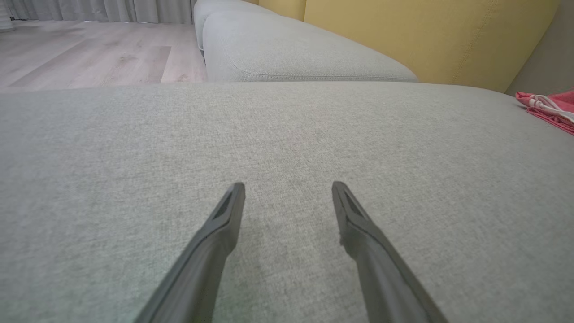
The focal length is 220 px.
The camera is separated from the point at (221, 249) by 0.076 metres.
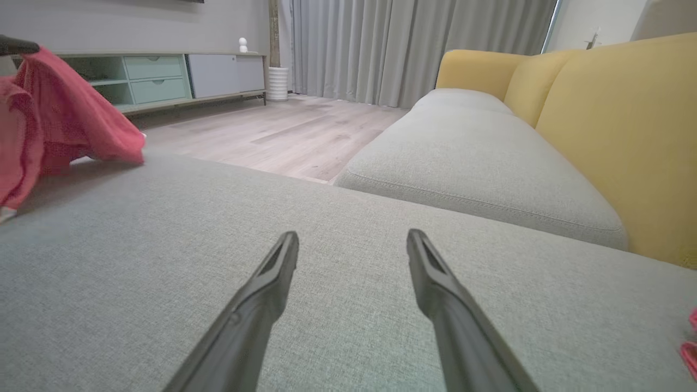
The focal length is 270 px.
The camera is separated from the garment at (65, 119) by 0.337 metres.
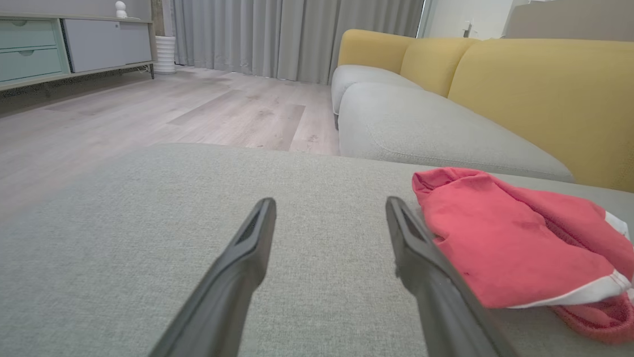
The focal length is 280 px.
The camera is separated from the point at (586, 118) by 0.699 metres.
